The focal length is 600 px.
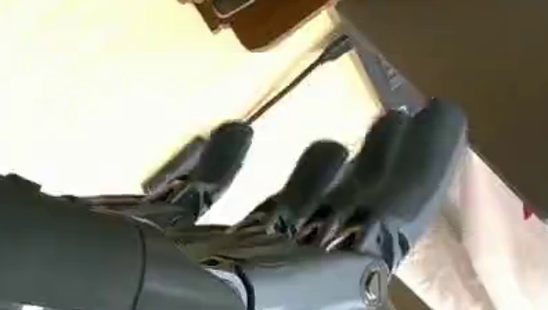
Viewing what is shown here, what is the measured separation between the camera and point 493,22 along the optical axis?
0.357 metres

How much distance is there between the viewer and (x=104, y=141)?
0.467 metres

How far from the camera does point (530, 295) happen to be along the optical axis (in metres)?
0.717

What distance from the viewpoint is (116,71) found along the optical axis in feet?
1.374

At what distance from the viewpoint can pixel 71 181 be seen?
1.592 feet

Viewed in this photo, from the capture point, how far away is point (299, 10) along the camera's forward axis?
25.9 centimetres

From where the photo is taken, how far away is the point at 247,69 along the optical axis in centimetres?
47.8

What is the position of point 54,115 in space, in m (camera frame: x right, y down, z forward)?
(-0.149, -0.028, 0.425)

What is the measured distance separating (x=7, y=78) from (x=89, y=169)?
0.384 feet

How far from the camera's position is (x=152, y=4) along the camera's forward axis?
390mm

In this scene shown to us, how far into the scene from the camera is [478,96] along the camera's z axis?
0.334 meters

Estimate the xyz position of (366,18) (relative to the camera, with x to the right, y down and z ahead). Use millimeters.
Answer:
(65, -97, 414)

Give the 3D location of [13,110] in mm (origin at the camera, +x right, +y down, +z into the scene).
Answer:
(-169, -30, 406)
